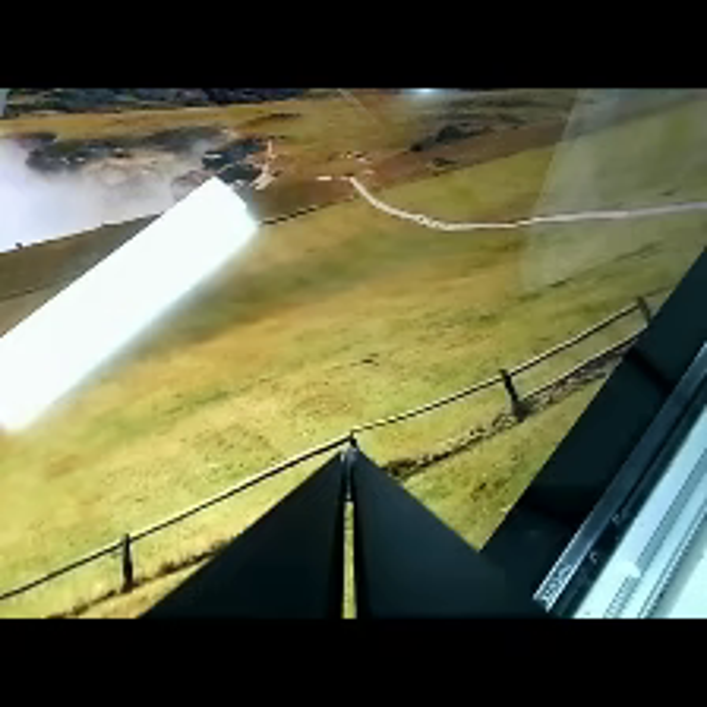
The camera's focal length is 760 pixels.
depth order the surface at (332, 342) vs the surface at (26, 449) - farther: The surface at (332, 342)
the surface at (194, 557) compared to the surface at (367, 263), nearer: The surface at (194, 557)
camera range to the surface at (601, 364): 0.51 metres
depth to the surface at (55, 569): 0.38 metres
the surface at (200, 276) camera range: 0.45 metres
